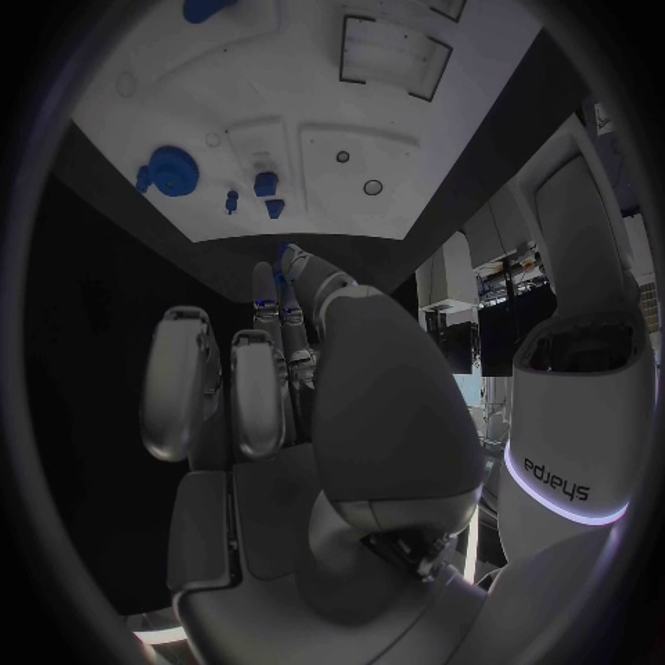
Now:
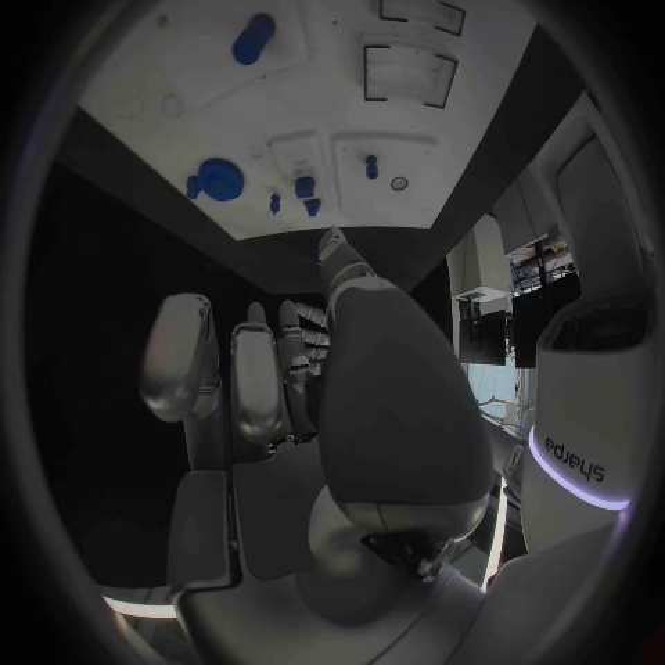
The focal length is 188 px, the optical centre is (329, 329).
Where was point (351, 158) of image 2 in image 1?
[320, 153]
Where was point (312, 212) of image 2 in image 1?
[274, 214]
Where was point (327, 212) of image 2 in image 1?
[291, 215]
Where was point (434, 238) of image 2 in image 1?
[406, 251]
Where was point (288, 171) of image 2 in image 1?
[248, 163]
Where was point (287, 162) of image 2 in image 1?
[246, 154]
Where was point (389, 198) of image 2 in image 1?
[361, 204]
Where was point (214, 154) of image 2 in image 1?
[166, 140]
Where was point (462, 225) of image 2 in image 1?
[436, 237]
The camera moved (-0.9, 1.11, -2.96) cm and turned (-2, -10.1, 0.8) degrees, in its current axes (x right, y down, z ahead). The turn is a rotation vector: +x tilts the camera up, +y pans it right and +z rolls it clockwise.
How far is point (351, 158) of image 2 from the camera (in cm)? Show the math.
In image 1: (320, 153)
Lens distortion: too large to triangulate
Estimated depth ~ 17.6 cm
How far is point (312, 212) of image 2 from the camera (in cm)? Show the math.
In image 1: (274, 214)
Lens distortion: too large to triangulate
Estimated depth ~ 24.2 cm
